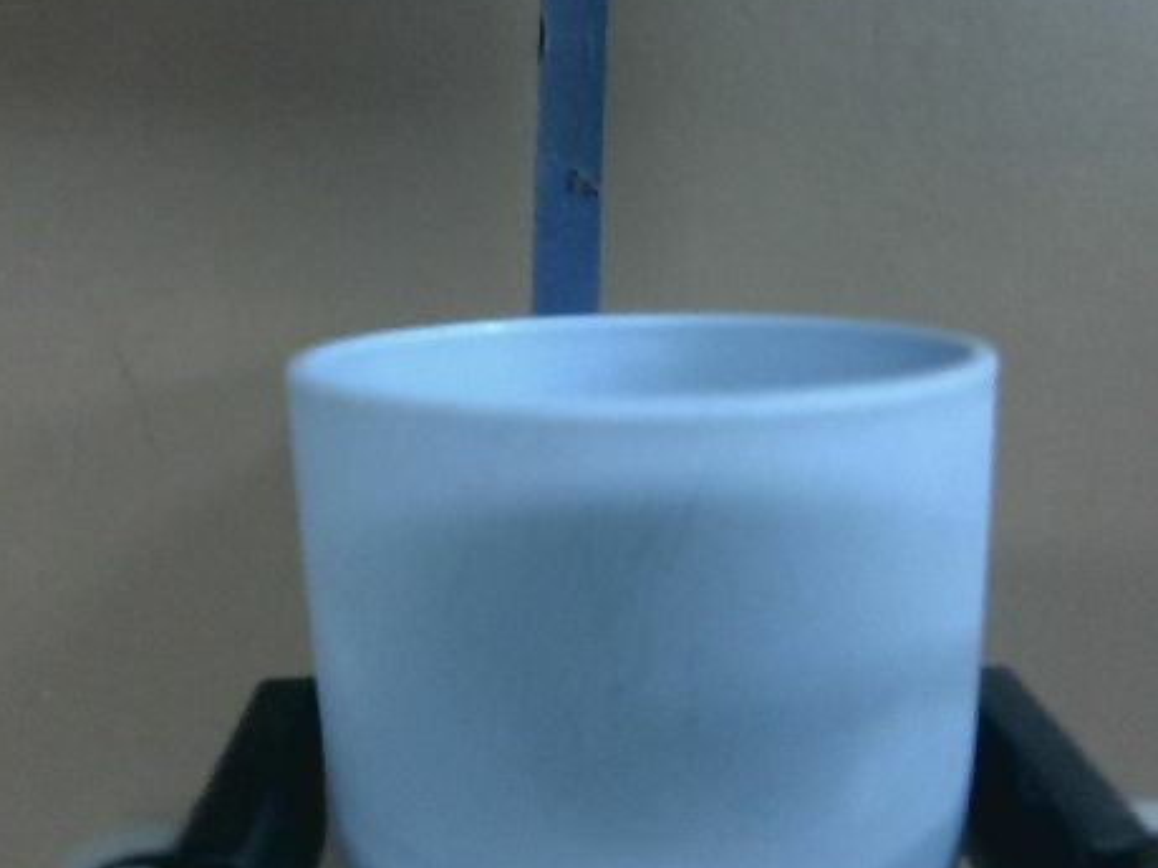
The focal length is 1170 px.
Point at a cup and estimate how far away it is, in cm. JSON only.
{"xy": [647, 571], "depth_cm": 11.0}
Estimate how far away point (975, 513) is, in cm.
14.0
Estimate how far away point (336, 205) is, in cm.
16.9
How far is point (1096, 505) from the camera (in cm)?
19.8
